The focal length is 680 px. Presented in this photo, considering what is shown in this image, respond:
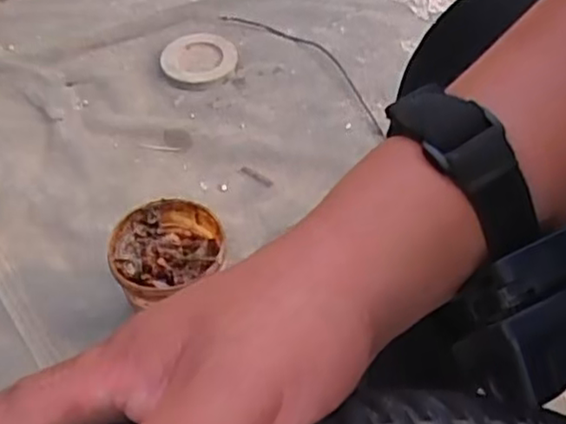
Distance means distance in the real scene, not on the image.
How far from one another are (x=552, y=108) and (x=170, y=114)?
0.87 metres

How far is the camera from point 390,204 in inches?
8.86

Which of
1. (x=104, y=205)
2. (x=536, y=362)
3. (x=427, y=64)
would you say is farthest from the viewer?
(x=104, y=205)

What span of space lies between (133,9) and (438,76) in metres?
0.98

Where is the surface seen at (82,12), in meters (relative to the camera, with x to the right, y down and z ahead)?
(-0.357, -0.353, 1.217)

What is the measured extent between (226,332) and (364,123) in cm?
86.2

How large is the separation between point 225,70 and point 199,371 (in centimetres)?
98.6

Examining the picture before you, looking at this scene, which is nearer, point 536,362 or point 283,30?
point 536,362

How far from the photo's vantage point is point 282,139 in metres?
1.00

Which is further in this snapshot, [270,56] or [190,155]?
[270,56]

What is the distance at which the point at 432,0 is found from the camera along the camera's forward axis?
123.2 centimetres

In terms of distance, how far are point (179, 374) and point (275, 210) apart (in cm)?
74.1

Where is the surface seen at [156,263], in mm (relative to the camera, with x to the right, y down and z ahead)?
(-140, 57, 740)

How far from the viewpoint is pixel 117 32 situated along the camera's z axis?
1.22 meters

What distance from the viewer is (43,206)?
92.2 cm

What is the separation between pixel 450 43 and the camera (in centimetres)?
38.7

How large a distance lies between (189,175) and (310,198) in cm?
17.9

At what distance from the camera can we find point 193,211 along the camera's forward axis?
753 mm

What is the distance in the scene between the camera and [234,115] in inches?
41.61

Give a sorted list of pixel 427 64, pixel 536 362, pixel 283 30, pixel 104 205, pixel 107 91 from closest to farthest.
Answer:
1. pixel 536 362
2. pixel 427 64
3. pixel 104 205
4. pixel 107 91
5. pixel 283 30

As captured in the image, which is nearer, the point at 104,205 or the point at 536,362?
the point at 536,362

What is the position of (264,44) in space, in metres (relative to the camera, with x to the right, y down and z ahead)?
(-0.033, -0.284, 1.180)

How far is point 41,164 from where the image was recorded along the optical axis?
38.00 inches
